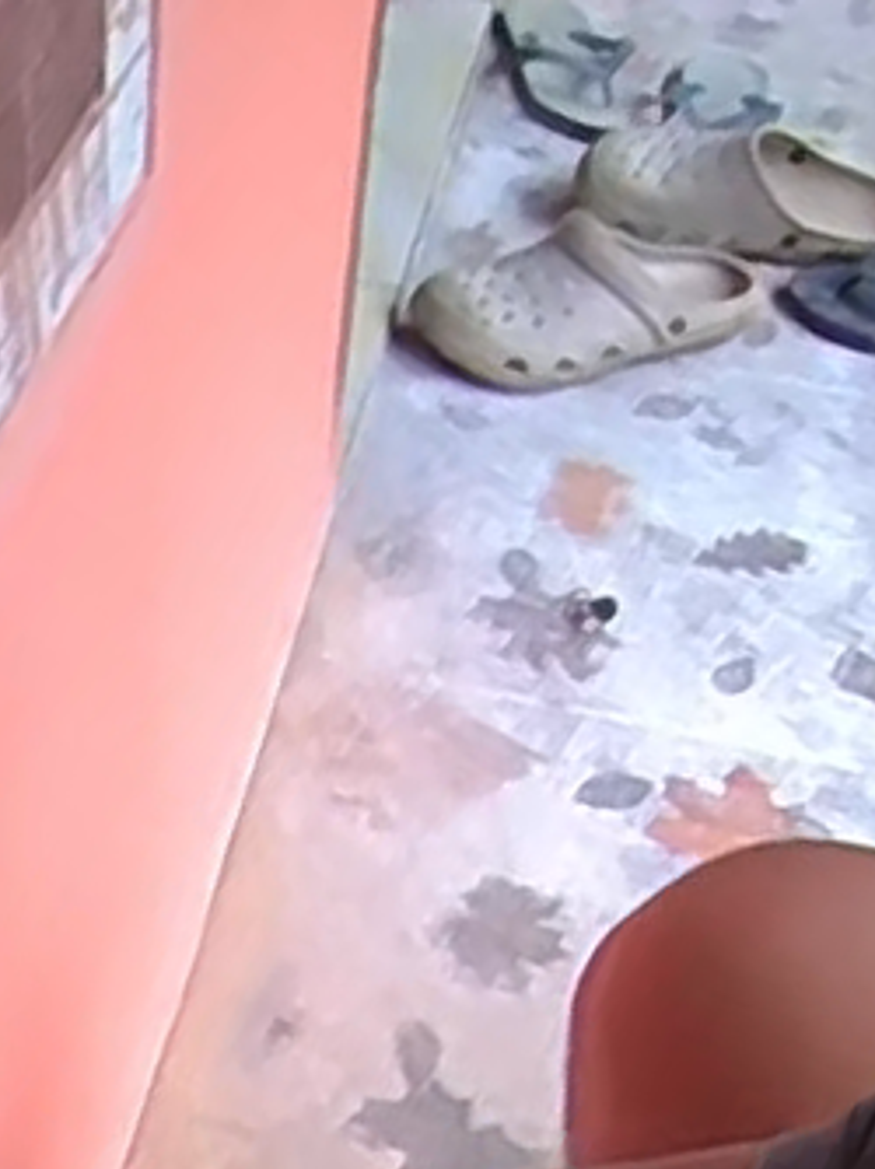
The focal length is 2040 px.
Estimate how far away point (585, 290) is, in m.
1.543
